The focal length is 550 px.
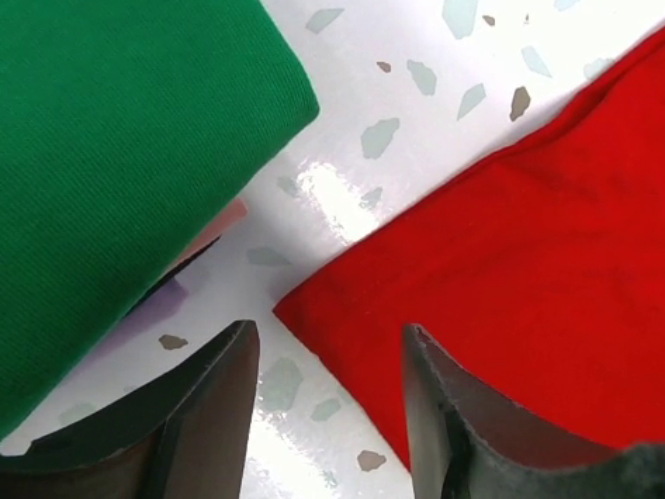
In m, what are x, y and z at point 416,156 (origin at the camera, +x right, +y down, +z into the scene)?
(0.030, -0.033, 0.191)

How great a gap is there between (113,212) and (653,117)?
20.0cm

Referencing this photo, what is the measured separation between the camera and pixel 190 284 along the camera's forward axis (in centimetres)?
18.3

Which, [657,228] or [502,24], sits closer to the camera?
[502,24]

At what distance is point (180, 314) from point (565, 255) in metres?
0.142

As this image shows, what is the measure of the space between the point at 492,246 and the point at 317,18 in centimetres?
10.1

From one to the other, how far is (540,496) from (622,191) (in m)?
0.192

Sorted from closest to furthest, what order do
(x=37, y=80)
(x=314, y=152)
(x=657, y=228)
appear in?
(x=37, y=80), (x=314, y=152), (x=657, y=228)

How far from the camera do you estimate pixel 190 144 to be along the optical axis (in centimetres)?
10.1

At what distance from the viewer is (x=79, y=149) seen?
9.0 centimetres

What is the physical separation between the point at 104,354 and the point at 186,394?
0.325ft

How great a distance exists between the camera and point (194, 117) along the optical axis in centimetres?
10.0

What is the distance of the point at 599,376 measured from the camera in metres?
0.215

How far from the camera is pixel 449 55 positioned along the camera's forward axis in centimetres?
18.8

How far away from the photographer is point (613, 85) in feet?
0.658

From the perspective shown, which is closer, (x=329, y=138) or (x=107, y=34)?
(x=107, y=34)

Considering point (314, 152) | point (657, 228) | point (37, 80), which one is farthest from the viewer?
point (657, 228)

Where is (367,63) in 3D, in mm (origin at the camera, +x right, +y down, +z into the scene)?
(12, -62, 183)

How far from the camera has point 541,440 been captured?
0.073m

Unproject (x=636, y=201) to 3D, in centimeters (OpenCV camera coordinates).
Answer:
(11.9, -1.9, 20.8)

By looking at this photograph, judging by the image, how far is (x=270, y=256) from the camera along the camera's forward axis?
7.35 inches

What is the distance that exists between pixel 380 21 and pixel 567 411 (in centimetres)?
16.5

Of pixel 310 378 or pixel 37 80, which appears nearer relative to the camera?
pixel 37 80
